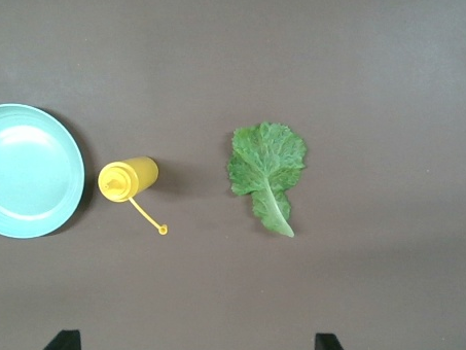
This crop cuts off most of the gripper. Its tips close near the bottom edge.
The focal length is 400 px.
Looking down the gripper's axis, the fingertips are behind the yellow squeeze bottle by 30.1 cm.
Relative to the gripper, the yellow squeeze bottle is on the left.
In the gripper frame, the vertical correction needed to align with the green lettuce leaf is 5.5 cm up.
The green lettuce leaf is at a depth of 58.4 cm.
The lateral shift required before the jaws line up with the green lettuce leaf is 6.9 cm right.
